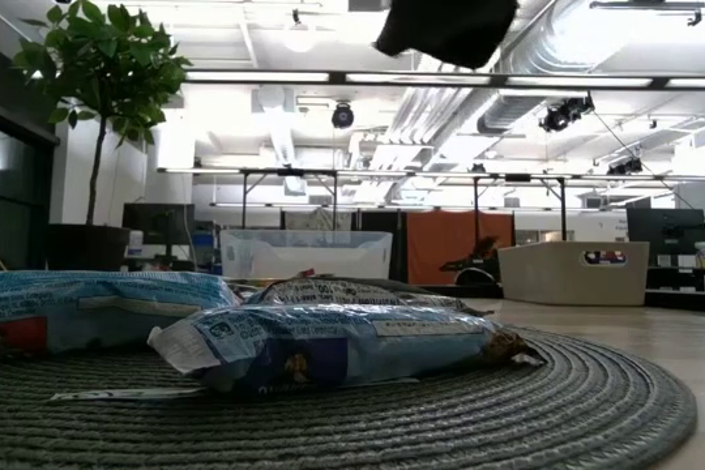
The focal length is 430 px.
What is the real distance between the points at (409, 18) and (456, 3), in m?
0.023
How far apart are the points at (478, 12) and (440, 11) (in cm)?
2.1
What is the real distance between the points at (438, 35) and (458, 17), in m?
0.010
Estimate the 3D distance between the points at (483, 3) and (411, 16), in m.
0.033
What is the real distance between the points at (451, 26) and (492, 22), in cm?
4.7
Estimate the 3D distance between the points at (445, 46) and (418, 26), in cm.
9.4
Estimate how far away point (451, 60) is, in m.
0.250
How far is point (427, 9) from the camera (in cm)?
16.7
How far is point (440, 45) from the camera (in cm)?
24.6
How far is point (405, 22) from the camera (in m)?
0.164
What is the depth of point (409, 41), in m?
0.162
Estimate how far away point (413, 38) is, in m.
0.162
